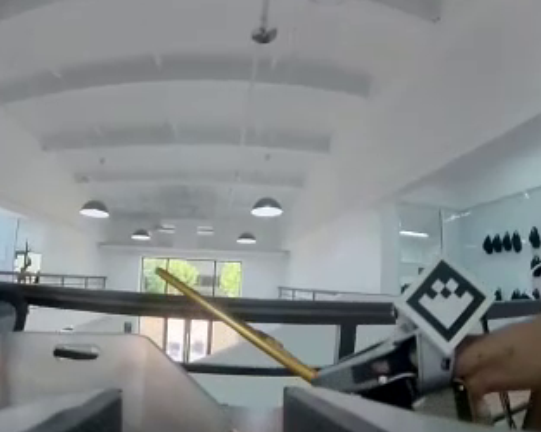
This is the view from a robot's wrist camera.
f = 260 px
Query: The spot at pixel (171, 88) is how far from the camera (m)?
Result: about 3.36 m
Query: Find how much deeper the spot at pixel (211, 111) is than the spot at pixel (429, 173) in this image. Report lengths in m.
Result: about 1.24 m
Query: Next, the distance between the spot at pixel (363, 360) and the spot at pixel (308, 99). Report lengths in m.
Result: about 4.05 m
Query: what is distance of the spot at pixel (308, 99) to the camera
Report lengths in m.
Result: about 3.81 m
Query: How much distance separates the camera from the spot at pixel (363, 360) (m)?
Result: about 0.23 m
